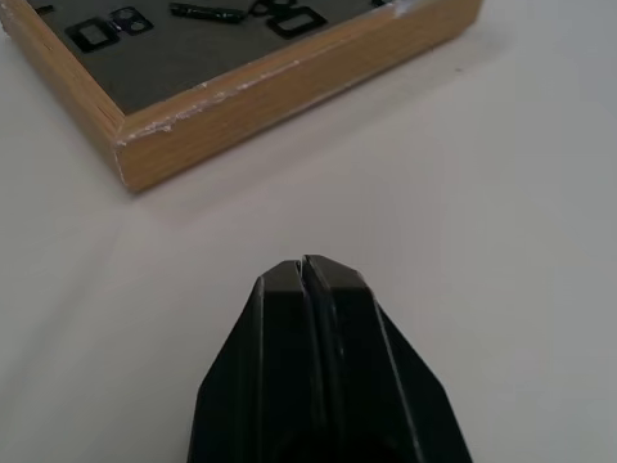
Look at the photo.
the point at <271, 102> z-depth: 17.1 centimeters
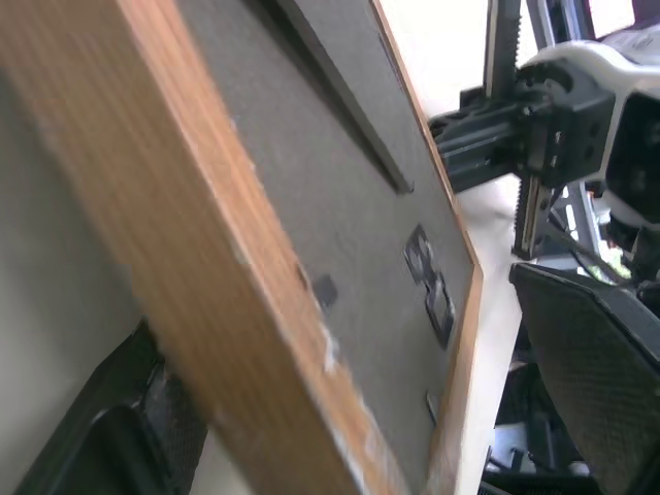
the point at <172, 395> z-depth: 6.3 centimeters
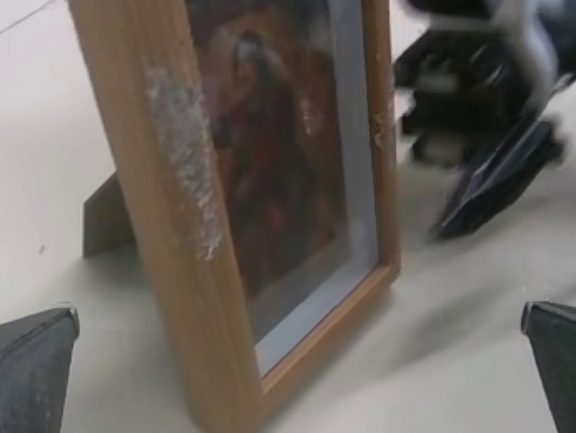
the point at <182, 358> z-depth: 20.4 centimeters
